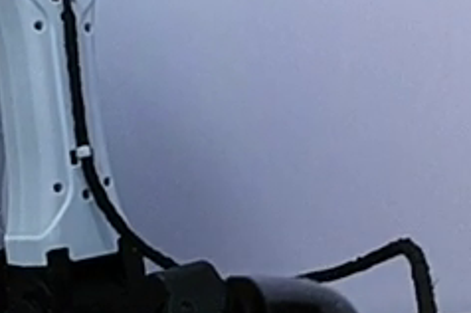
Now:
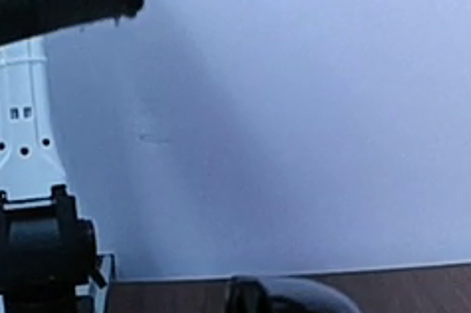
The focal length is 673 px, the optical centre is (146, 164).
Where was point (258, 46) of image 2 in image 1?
[172, 111]
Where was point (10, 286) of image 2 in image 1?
out of view
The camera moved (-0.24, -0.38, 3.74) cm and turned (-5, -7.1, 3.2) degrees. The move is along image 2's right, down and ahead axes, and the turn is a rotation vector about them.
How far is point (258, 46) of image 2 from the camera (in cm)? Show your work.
In image 1: (172, 111)
Lens distortion: small
With the camera's turn undone = (172, 111) rotated by (5, 7.1, -3.2) degrees = (252, 46)
Disparity in x = 252 − 258 = -6 px, too small to triangulate
Estimated depth ≈ 70.0 cm
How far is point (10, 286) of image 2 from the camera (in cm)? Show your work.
In image 1: out of view, so can't triangulate
Estimated depth ≈ 51.3 cm
